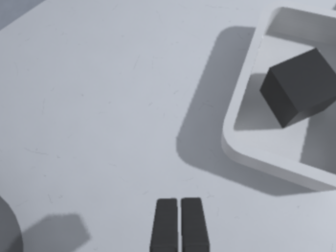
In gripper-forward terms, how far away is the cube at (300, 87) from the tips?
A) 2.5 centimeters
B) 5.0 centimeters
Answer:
B
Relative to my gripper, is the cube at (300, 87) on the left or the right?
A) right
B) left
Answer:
A
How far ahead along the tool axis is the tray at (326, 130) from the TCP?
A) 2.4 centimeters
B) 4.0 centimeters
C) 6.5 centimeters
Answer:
C
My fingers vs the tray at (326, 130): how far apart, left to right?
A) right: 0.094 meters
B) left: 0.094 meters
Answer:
A
